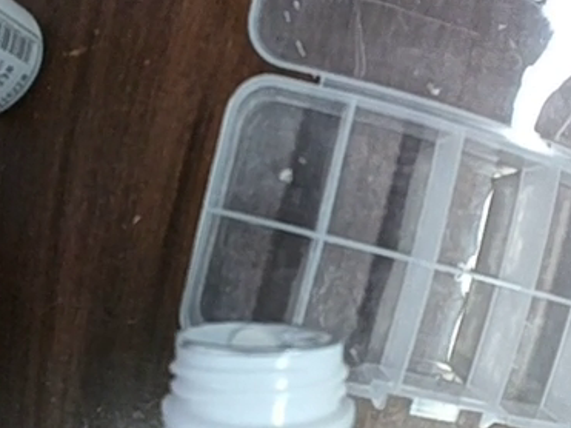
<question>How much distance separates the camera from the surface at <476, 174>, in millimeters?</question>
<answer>128 mm.</answer>
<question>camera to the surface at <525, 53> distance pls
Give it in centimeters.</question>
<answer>Maybe 12.8 cm.</answer>
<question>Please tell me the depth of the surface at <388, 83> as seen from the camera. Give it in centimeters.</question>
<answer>Close to 12.8 cm.</answer>
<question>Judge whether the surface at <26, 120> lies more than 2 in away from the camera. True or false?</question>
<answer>True.</answer>
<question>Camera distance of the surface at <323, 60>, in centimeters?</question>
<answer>Somewhere near 12.8 cm.</answer>
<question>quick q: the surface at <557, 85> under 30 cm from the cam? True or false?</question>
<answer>True.</answer>
